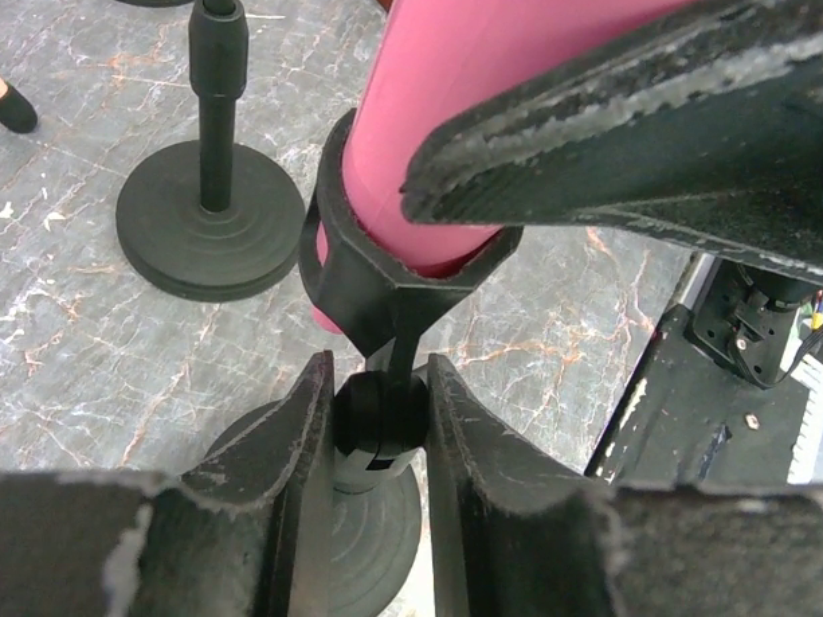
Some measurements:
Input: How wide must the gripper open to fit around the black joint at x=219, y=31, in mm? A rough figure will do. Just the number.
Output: 23
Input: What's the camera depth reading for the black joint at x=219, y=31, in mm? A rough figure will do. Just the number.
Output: 229
